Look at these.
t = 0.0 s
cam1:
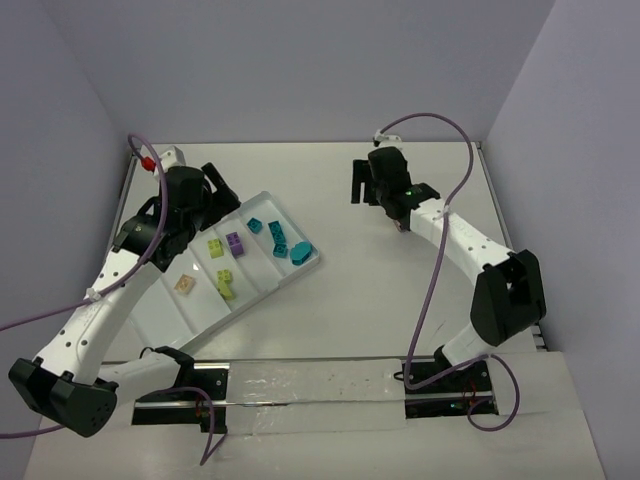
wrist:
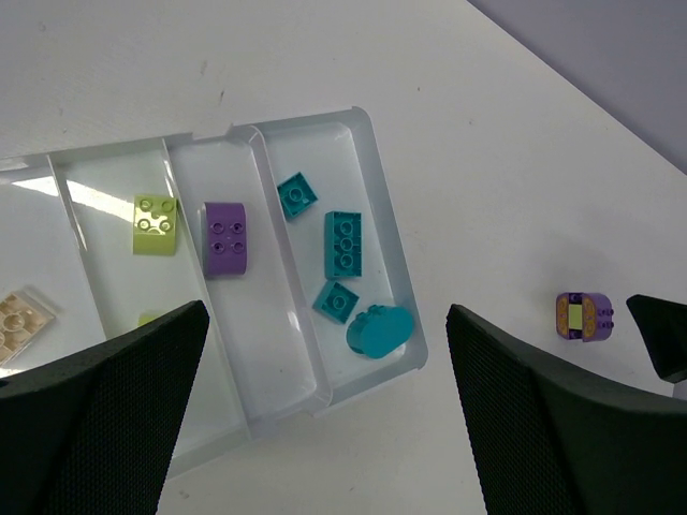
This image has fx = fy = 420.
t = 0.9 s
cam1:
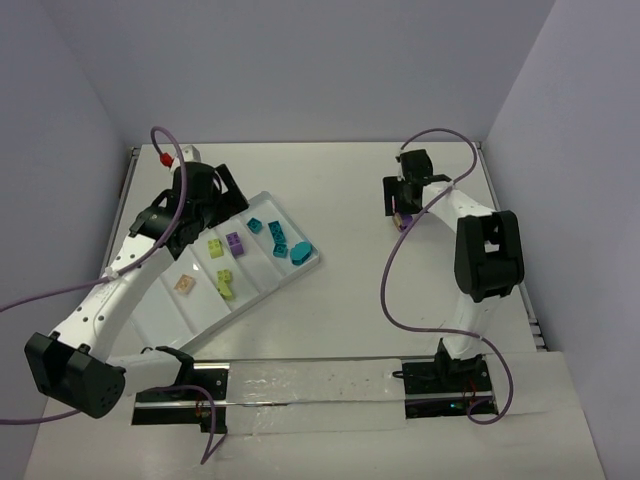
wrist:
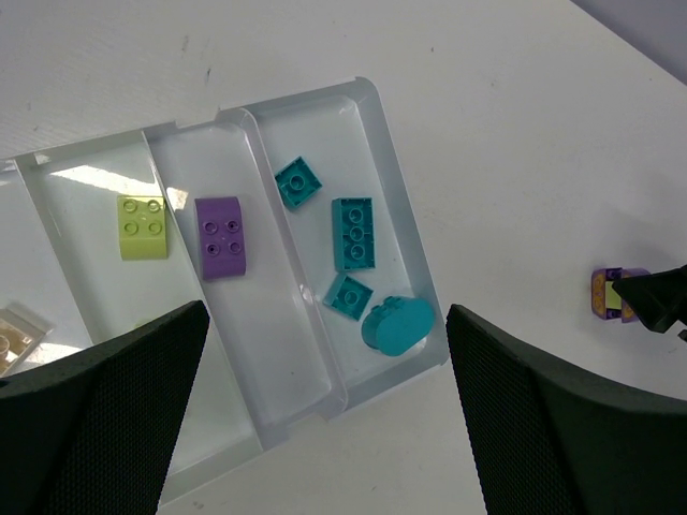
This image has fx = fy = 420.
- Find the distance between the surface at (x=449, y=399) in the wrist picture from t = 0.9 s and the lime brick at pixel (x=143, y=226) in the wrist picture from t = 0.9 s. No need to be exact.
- 0.34m
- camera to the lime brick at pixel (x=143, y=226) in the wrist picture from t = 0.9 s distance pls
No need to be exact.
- 0.31m
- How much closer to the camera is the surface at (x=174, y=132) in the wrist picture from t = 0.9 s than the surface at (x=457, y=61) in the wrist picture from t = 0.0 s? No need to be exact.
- 0.18m
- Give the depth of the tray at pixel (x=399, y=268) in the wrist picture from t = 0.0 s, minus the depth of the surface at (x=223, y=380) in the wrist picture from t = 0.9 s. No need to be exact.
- 0.08m
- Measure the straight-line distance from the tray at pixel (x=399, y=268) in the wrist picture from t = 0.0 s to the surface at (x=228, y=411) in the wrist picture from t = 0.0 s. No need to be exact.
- 0.21m
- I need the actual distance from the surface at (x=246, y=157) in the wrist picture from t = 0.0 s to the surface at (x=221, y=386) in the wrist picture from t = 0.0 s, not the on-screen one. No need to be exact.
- 0.21m
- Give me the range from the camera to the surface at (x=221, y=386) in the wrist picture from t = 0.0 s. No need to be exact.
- 0.38m
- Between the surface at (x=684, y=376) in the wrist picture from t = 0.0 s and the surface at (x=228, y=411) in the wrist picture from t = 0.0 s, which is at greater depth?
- the surface at (x=228, y=411) in the wrist picture from t = 0.0 s
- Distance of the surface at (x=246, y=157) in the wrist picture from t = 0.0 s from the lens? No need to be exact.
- 0.39m
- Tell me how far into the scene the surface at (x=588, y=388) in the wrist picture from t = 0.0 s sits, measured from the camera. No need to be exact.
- 0.08m
